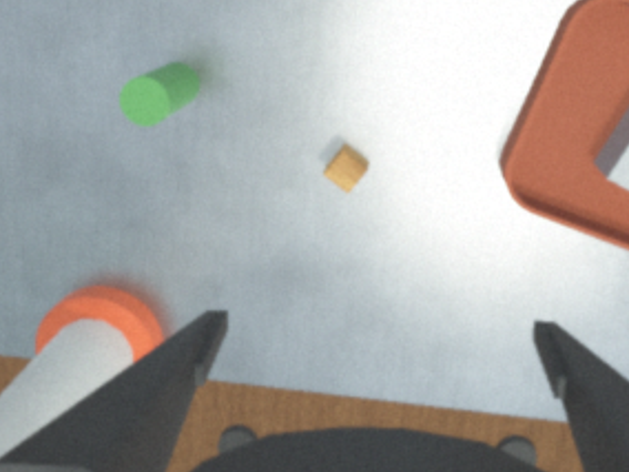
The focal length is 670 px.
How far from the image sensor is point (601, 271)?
46.6cm

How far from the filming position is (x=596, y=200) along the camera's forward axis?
1.455 feet

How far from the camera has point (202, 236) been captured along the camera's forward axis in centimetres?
49.7

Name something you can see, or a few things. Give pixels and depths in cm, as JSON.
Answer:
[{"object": "cube", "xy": [346, 169], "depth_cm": 43.9}, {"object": "cylinder", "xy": [158, 94], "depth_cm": 39.7}]

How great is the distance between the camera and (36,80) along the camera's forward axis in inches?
18.40

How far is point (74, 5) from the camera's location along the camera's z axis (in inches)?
17.43
